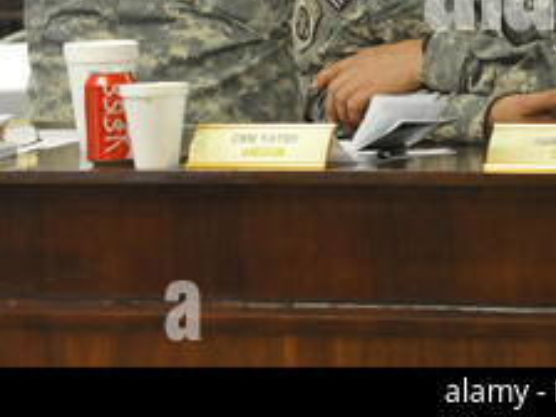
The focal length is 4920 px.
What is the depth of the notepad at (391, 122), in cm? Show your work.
Edge pixels: (347, 146), (446, 99)
Actual size ≈ 12.8 cm
Apparent size = √((446 - 347)² + (146 - 99)²) = 110 px
Distance from the camera = focal length · actual size / apparent size = 4920 · 12.8 / 110 = 572.5 cm
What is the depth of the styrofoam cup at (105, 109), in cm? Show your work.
Edge pixels: (101, 39), (101, 163)
Actual size ≈ 14.6 cm
Apparent size = 163 - 39 = 124 px
Distance from the camera = focal length · actual size / apparent size = 4920 · 14.6 / 124 = 579.3 cm
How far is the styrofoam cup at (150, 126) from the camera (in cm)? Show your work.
Edge pixels: (154, 81), (154, 170)
Actual size ≈ 10.3 cm
Apparent size = 170 - 81 = 89 px
Distance from the camera = focal length · actual size / apparent size = 4920 · 10.3 / 89 = 569.4 cm
